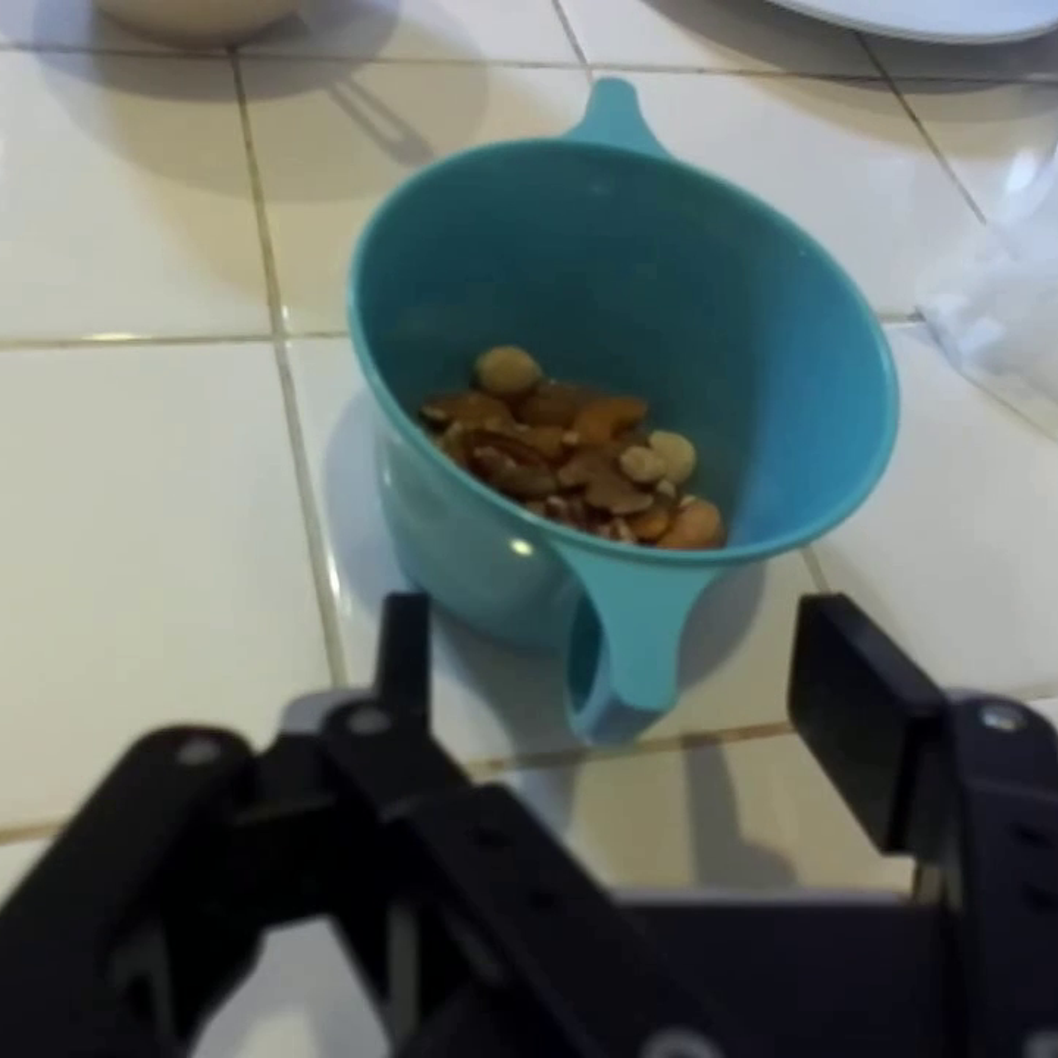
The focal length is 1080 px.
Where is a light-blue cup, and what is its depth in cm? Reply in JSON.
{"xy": [569, 247], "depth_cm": 22.2}
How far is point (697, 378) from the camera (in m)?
0.228
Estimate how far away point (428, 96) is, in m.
0.318
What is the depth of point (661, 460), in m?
0.221
